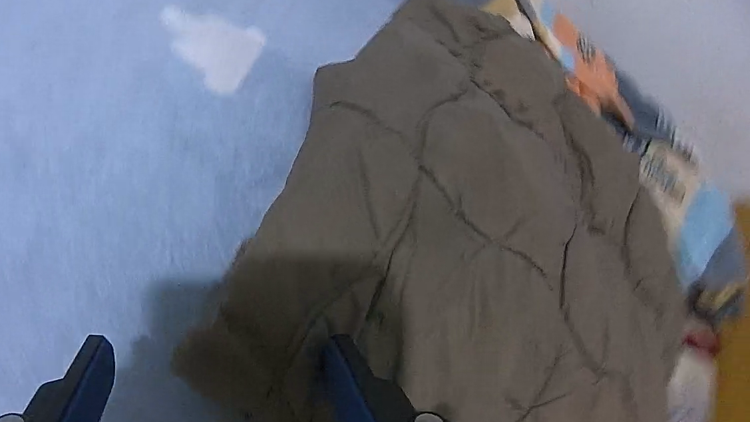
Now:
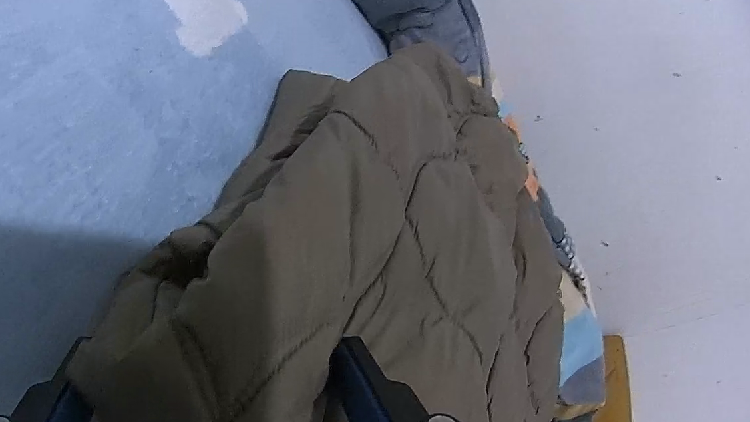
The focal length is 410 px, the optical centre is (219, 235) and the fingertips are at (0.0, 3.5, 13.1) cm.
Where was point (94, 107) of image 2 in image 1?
[155, 170]
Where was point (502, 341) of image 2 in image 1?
[569, 250]
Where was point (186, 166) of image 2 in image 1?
[246, 187]
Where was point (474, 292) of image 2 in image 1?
[516, 213]
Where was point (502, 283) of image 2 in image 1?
[550, 196]
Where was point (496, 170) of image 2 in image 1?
[522, 87]
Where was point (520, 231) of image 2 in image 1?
[575, 135]
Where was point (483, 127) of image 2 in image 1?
[498, 50]
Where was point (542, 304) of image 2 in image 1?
[624, 198]
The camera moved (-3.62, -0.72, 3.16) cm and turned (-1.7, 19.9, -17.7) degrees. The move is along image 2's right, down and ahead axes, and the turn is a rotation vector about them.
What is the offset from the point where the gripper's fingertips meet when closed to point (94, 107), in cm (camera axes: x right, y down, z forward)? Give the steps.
In image 1: (155, 170)
Lens distortion: too large to triangulate
Depth ≈ 14.8 cm
Right of the camera ≈ -4.9 cm
Down from the camera ≈ -5.0 cm
Offset = (right, down, depth) - fingertips = (-4.9, -5.0, 14.8) - (0.0, 3.5, 13.1) = (-4.9, -8.5, 1.7) cm
Between the fingers? no
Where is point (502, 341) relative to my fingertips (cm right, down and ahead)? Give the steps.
In image 1: (569, 250)
Lens distortion: too large to triangulate
Depth ≈ 16.0 cm
Right of the camera ≈ 13.8 cm
Down from the camera ≈ 5.2 cm
Offset = (right, down, depth) - fingertips = (13.8, 5.2, 16.0) - (0.0, 3.5, 13.1) = (13.8, 1.7, 2.9) cm
Between the fingers? no
